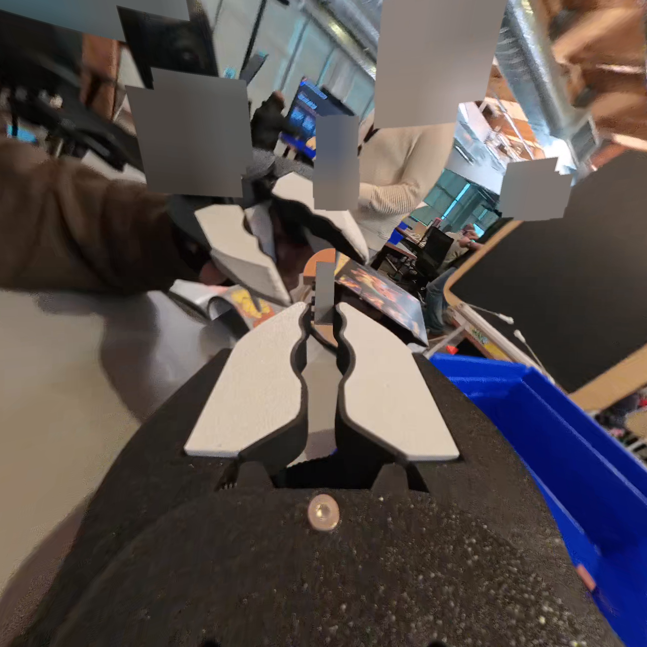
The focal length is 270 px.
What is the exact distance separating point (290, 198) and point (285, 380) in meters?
0.134

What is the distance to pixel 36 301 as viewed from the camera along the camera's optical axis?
27.1 cm

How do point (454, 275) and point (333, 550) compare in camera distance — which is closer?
point (333, 550)

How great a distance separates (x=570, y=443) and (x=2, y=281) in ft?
2.166

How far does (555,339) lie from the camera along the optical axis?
18.78 inches

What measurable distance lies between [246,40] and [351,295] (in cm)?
678.1

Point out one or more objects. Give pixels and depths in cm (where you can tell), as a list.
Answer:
- colourful printed sheet (381, 298)
- grey table (70, 368): 24.2 cm

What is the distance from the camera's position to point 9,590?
0.145 m

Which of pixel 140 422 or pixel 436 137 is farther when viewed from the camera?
pixel 436 137

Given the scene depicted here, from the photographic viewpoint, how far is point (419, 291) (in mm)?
4295

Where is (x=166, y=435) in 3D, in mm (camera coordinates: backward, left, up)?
(-67, 39, -27)

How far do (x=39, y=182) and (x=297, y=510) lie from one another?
0.358 m

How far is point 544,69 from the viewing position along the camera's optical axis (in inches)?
103.56

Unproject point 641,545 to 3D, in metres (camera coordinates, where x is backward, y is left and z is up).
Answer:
(-0.292, -0.341, -0.239)

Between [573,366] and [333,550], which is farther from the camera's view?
[573,366]

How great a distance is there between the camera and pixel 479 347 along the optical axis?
1581 mm

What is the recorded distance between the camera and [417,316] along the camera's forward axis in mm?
632

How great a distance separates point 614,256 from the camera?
0.470m
